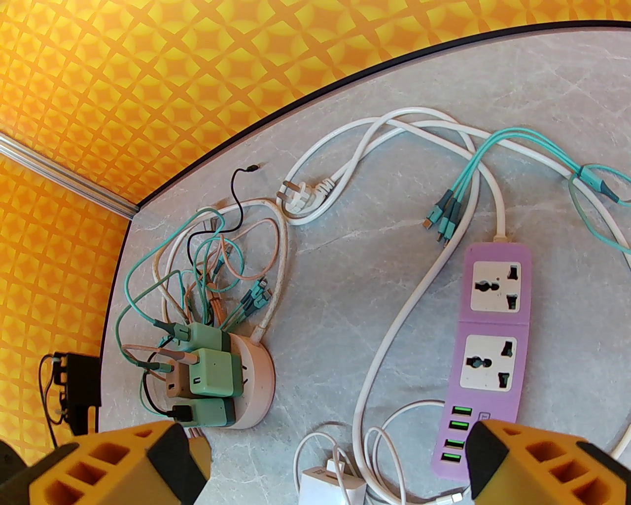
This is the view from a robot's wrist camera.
Input: Would rotating the camera to the right push the power strip at (493,316) further from the centre of view?
Output: no
Input: Suppose a light puff of air blows the round socket at (255,390) slightly toward the camera's left. Do the round socket at (255,390) and the power strip at (493,316) end up closer together or further apart?
Output: further apart
Input: With depth measured from the camera, does `depth(the power strip at (493,316)) > depth(the round socket at (255,390))` hold?
Output: no
